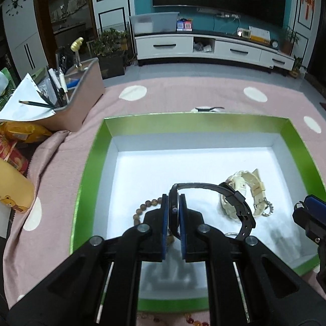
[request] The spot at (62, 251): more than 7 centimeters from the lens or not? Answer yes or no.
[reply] Yes.
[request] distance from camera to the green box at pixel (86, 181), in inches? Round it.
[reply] About 6 inches.
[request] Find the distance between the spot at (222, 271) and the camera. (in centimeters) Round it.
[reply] About 4 centimeters.
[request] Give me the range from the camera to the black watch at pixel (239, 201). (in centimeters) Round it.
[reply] About 11 centimeters.
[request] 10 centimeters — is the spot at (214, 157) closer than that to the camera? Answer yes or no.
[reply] No.
